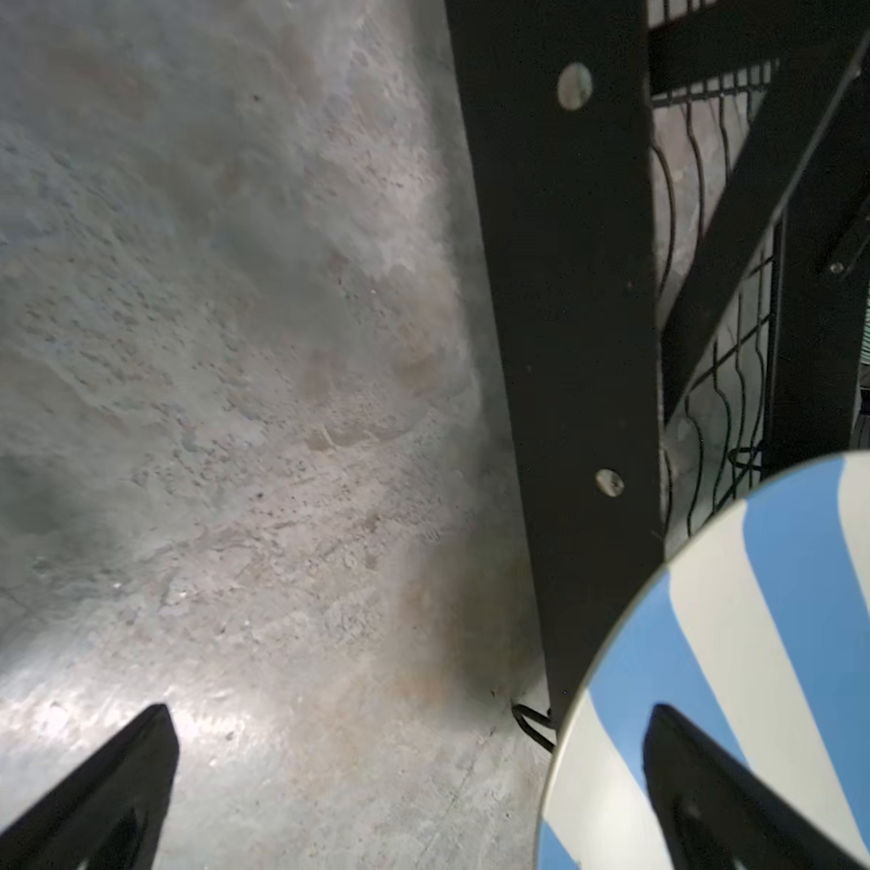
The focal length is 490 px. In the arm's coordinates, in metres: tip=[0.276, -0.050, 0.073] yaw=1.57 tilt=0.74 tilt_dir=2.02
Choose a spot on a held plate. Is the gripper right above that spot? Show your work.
Held plate: pixel (793, 663)
Where the gripper would land: (271, 594)
Gap right in the picture ≈ 0.134 m
Gap up in the picture ≈ -0.028 m
Picture right, in the arm's axes = (cos(yaw), sin(yaw)) = (cos(1.57), sin(1.57)) = (0.001, 1.000)
Picture up, in the arm's axes = (-sin(yaw), cos(yaw)) = (-1.000, 0.001)
Move = gap right * picture right + gap up * picture up = 0.134 * (0.001, 1.000) + (-0.028) * (-1.000, 0.001) = (0.028, 0.134) m
Target = tip + move = (0.276, -0.050) + (0.028, 0.134) = (0.304, 0.084) m
Distance to move = sqrt(0.028^2 + 0.134^2) = 0.137 m
Lined up (within 0.02 m)? 0.137 >= 0.02, so no
